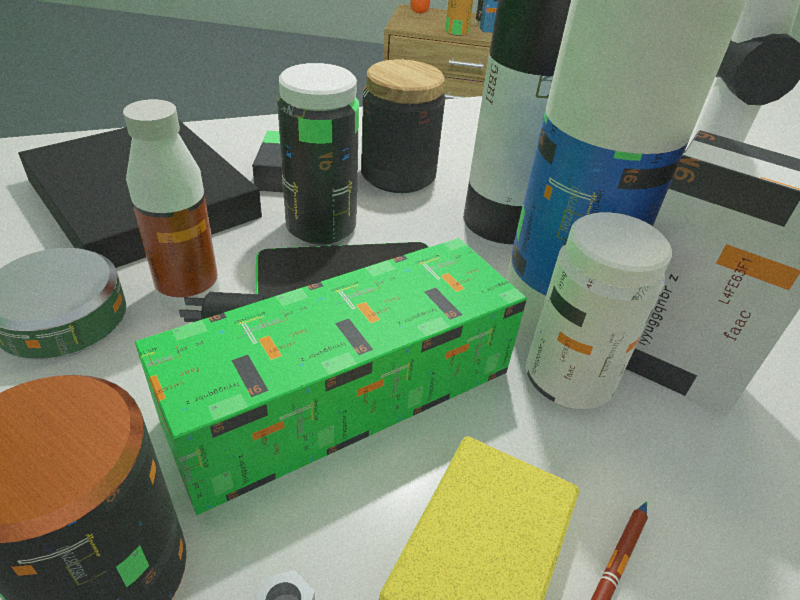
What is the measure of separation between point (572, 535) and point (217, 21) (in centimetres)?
373.8

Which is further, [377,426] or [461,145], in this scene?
[461,145]

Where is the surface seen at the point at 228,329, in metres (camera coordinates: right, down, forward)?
(-0.095, 0.016, 0.332)

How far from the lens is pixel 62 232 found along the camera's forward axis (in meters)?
0.503

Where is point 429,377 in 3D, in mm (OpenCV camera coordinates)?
(18, 47, 365)

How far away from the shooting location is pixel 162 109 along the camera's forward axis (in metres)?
0.363

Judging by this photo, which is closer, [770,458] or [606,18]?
[606,18]

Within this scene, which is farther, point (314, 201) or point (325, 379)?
point (314, 201)

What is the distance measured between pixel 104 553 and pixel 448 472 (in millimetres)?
168

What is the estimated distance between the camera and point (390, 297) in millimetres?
361

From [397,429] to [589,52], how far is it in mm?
243

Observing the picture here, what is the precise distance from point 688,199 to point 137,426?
30.3cm

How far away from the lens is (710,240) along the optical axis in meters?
0.343

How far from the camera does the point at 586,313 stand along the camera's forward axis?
13.40 inches

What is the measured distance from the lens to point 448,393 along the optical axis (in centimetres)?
38.9

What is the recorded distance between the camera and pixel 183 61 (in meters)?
2.978

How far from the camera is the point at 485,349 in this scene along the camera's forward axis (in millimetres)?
381

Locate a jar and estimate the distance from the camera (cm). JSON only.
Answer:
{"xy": [596, 308], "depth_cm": 33.5}
